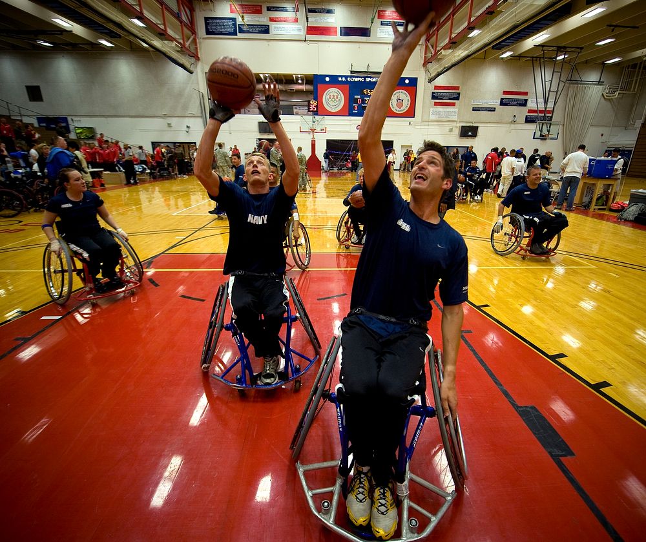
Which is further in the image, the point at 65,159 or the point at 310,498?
the point at 65,159

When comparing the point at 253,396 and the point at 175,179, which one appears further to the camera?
the point at 175,179

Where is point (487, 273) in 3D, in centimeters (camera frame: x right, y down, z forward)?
(263, 4, 489)

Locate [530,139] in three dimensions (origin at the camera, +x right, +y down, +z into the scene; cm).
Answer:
(1403, -893, 2070)

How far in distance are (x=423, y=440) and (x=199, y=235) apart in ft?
20.2

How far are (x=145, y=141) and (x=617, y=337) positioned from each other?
956 inches

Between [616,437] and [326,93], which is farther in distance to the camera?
[326,93]

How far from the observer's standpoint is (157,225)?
25.1 ft

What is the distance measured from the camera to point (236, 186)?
2.45m

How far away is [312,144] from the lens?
2038 centimetres

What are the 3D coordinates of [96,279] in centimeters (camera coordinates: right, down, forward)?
(-289, 11, 390)

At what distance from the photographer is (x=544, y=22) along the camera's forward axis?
11609mm

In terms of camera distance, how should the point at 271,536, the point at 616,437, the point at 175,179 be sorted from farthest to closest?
the point at 175,179 → the point at 616,437 → the point at 271,536

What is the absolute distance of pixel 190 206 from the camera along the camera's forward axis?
1012cm

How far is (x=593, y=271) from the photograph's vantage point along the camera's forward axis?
4.97 m

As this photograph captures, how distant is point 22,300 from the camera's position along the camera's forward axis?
3.83 meters

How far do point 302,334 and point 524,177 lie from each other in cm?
794

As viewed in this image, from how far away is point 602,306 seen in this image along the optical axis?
382 centimetres

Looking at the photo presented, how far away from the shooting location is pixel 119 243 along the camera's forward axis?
153 inches

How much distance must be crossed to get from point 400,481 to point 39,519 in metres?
1.85

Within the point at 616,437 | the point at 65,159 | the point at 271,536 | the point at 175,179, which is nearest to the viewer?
the point at 271,536

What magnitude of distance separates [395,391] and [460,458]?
673 mm

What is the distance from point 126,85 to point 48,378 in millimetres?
23502
